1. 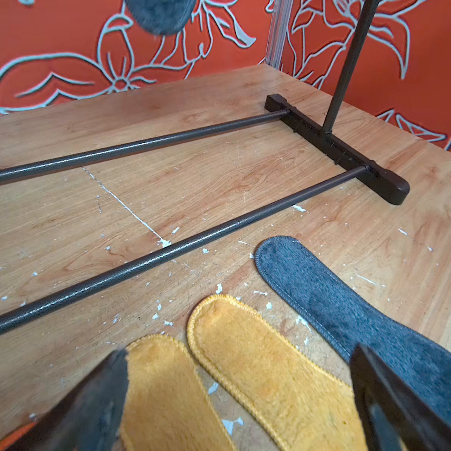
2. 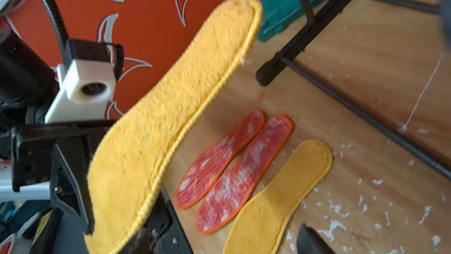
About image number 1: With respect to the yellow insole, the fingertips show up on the left side of the frame.
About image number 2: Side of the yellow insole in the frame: left.
